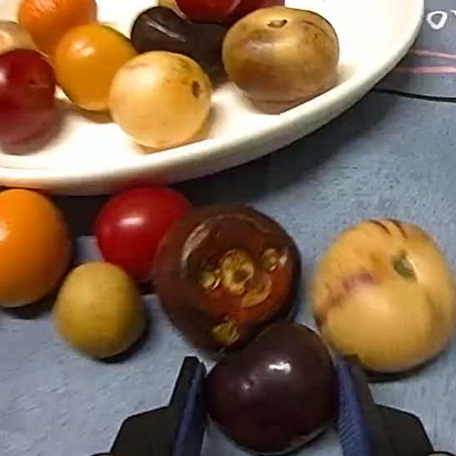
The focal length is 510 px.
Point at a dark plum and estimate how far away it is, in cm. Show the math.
Pixel: (273, 388)
Opposite edges: (220, 431), (332, 355)
Apparent size = sqrt((332 - 220)^2 + (431 - 355)^2) = 135 px
True size: about 3.2 cm
Depth = focal length * true size / apparent size = 510 * 3.2 / 135 = 12.1 cm
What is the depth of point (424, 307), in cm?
11.6
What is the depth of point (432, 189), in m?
0.170
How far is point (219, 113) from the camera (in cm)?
20.2
